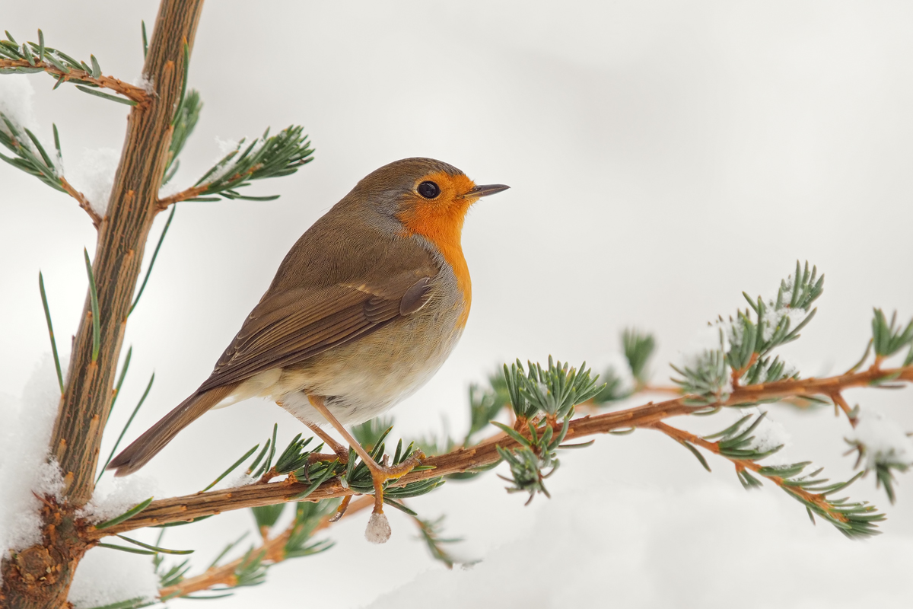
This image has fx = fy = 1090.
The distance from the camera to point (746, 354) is 20.0cm.
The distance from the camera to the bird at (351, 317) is 29.7cm.
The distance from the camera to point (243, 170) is 23.4cm.
